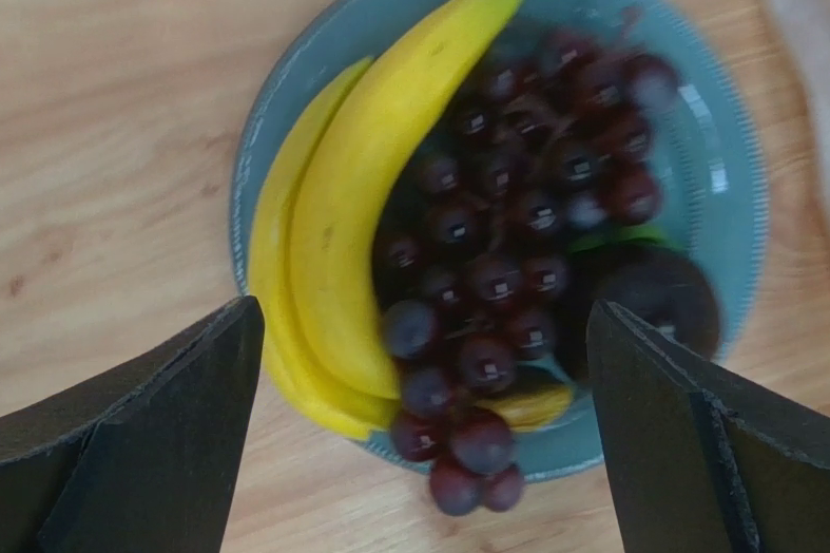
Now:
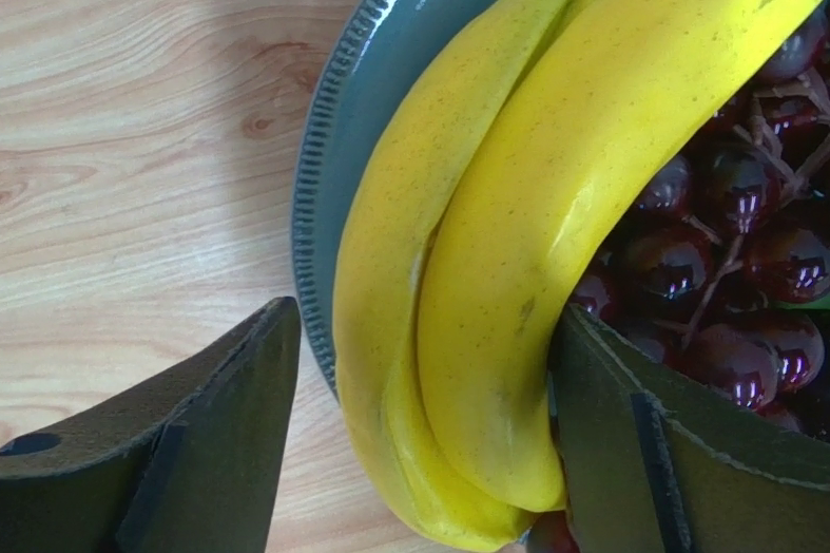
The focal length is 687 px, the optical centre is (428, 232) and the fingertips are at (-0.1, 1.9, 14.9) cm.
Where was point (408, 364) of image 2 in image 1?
[283, 292]
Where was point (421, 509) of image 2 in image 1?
[298, 392]
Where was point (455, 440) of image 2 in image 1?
[316, 341]
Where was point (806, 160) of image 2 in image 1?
[542, 149]
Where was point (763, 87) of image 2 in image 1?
[497, 108]
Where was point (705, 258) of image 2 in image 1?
[476, 216]
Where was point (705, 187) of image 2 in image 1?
[474, 173]
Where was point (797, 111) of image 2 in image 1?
[531, 120]
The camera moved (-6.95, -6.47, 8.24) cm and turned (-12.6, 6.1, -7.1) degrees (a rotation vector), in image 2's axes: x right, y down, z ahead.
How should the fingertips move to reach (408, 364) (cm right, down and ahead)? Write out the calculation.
Match in image 1: (283, 292)
Lens distortion: small
Corrected for the turn = (283, 292) rotated by (12.6, -6.1, 7.1) degrees = (206, 116)
Parallax in y = 116 - 364 = -248 px
Pixels from centre = 116 - 232 = -116 px
Depth = (focal length × move down - pixels from centre × move ahead) / parallax = (687 × (-6.47) - (-116) × 8.24) / (-248) = (-4444.89 - (-955.84)) / (-248) = -3489.05 / (-248) = 14.1 cm
Right of the camera = (x - centre x) × depth / focal length = (408 - 428) × 14.1 / 687 = -0.4 cm
Down from the camera = (y - centre y) × depth / focal length = (364 - 232) × 14.1 / 687 = 2.7 cm
Offset = (right, down, depth) - fingertips = (-0.4, 2.7, 14.1) - (-0.1, 1.9, 14.9) = (-0.3, 0.8, -0.8) cm
Between the fingers? yes
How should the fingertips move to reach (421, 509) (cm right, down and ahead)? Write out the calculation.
Match in image 1: (298, 392)
Lens distortion: small
Corrected for the turn = (298, 392) rotated by (12.6, -6.1, 7.1) degrees = (215, 219)
Parallax in y = 219 - 509 = -290 px
Pixels from centre = 219 - 232 = -13 px
Depth = (focal length × move down - pixels from centre × move ahead) / parallax = (687 × (-6.47) - (-13) × 8.24) / (-290) = (-4444.89 - (-107.12)) / (-290) = -4337.77 / (-290) = 15.0 cm
Right of the camera = (x - centre x) × depth / focal length = (421 - 428) × 15.0 / 687 = -0.2 cm
Down from the camera = (y - centre y) × depth / focal length = (509 - 232) × 15.0 / 687 = 6.0 cm
Offset = (right, down, depth) - fingertips = (-0.2, 6.0, 15.0) - (-0.1, 1.9, 14.9) = (-0.1, 4.1, 0.1) cm
Between the fingers? no
